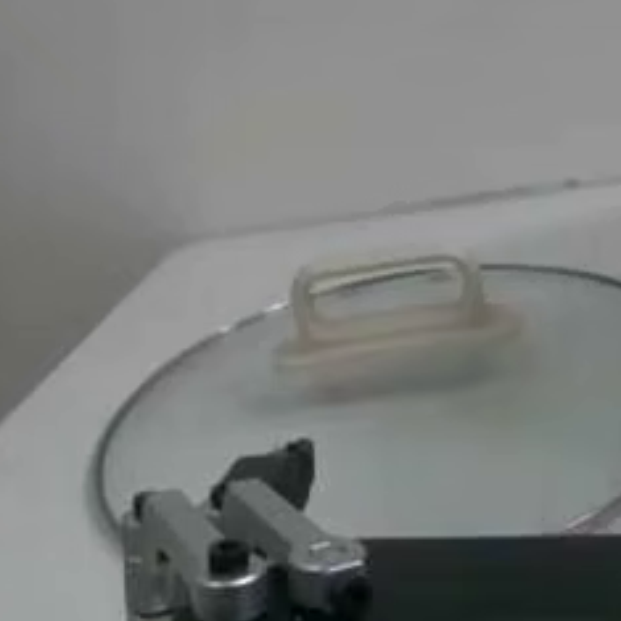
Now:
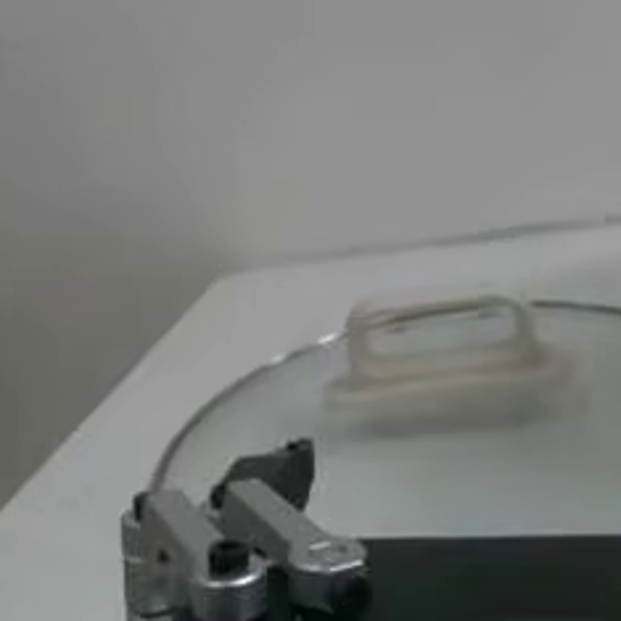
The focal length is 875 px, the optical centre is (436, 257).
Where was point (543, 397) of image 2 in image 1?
[492, 357]
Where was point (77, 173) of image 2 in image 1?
[19, 142]
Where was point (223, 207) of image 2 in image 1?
[171, 175]
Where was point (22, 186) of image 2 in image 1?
out of view
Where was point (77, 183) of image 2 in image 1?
[20, 153]
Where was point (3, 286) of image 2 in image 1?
out of view
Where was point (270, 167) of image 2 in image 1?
[219, 134]
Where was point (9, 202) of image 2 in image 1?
out of view
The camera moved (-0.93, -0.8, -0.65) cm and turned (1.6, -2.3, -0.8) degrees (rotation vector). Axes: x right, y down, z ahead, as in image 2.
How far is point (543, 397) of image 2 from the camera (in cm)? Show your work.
Same point in image 1: (492, 357)
Lens distortion: small
With the camera's turn undone = (492, 357) rotated by (-1.6, 2.3, 0.8) degrees = (526, 383)
Disparity in x = 526 - 543 = -17 px
Pixels from centre = 526 - 436 = 90 px
Depth = (focal length · move right - pixels from centre · move ahead) / disparity = (875 · (-0.93) - 90 · (-0.65)) / (-17) = (-813.75 - (-58.5)) / (-17) = -755.25 / (-17) = 44.4 cm
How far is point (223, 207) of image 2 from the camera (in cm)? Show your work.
Same point in image 1: (171, 175)
Lens distortion: small
With the camera's turn undone = (171, 175) rotated by (-1.6, 2.3, 0.8) degrees = (210, 197)
Disparity in x = 210 - 223 = -13 px
Pixels from centre = 210 - 436 = -226 px
Depth = (focal length · move right - pixels from centre · move ahead) / disparity = (875 · (-0.93) - (-226) · (-0.65)) / (-13) = (-813.75 - 146.9) / (-13) = -960.65 / (-13) = 73.9 cm
